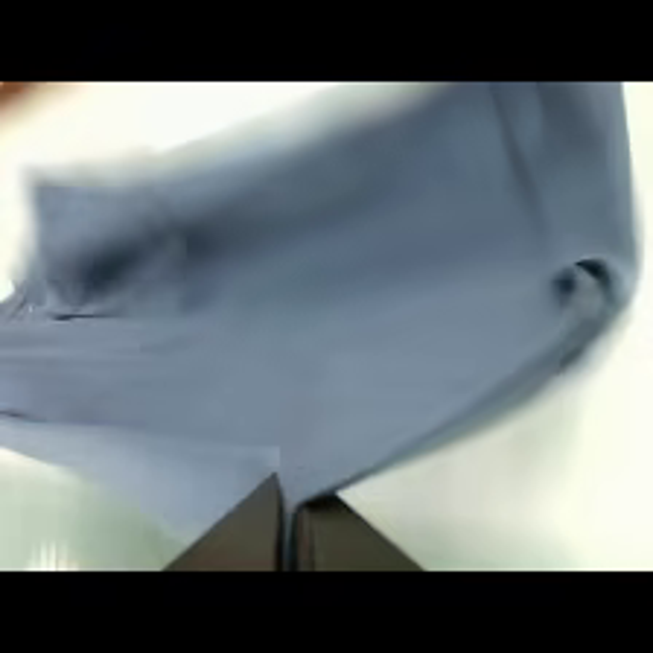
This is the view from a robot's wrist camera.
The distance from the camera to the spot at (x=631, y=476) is 34.4 cm.
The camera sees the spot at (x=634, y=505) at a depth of 34.1 cm.
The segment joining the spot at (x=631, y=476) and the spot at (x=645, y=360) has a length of 6.1 cm.
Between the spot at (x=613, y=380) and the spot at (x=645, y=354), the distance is 2.0 cm.
